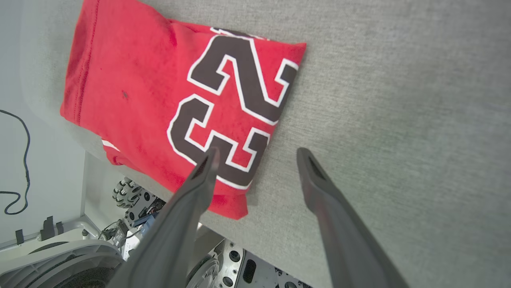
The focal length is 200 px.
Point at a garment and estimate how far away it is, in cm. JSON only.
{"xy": [178, 85], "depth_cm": 14.4}
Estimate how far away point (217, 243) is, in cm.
41.8
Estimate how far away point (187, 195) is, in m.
0.076
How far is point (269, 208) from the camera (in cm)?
16.3
